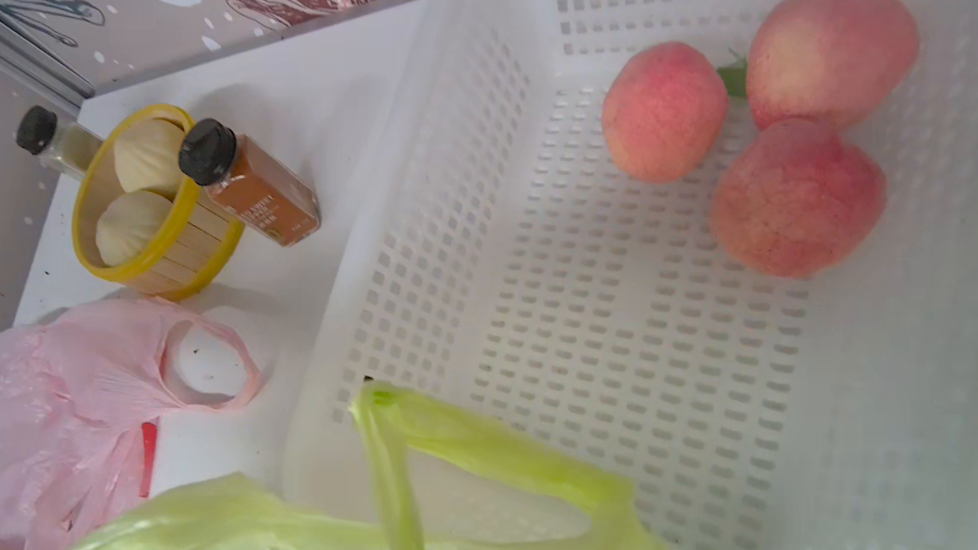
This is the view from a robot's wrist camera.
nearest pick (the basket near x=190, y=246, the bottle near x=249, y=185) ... bottle
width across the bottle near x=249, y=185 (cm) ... 5.0
